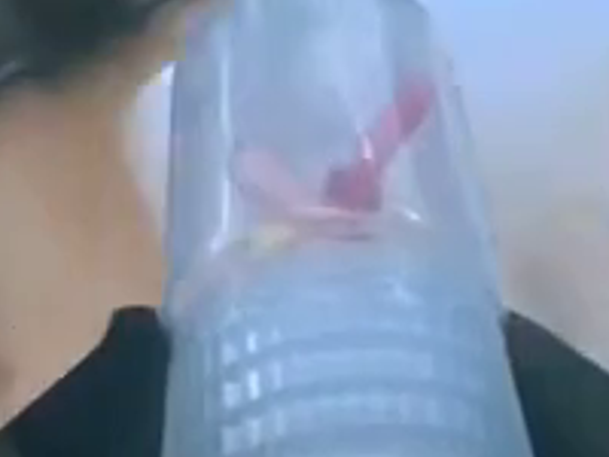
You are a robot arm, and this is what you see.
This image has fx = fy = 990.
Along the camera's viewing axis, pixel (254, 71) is 10.8 centimetres out.
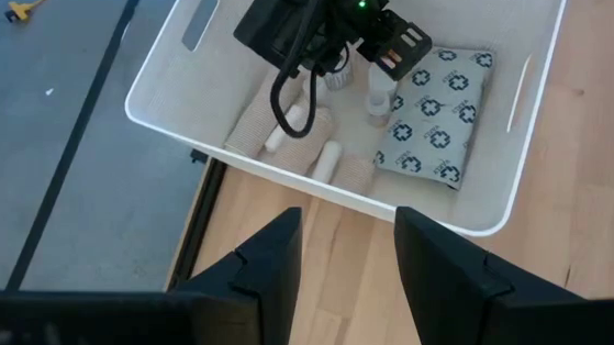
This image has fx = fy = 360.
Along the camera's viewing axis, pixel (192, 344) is 3.7 centimetres out.
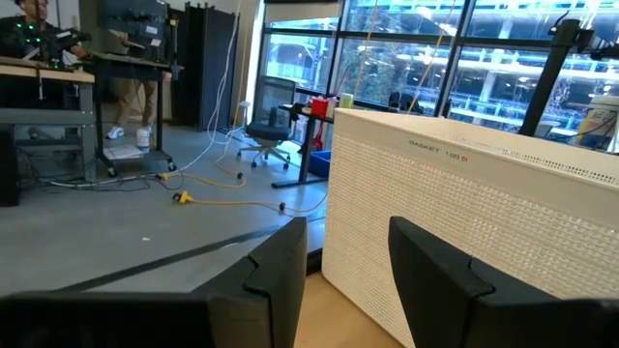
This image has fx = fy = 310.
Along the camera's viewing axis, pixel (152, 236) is 197.8 centimetres out.
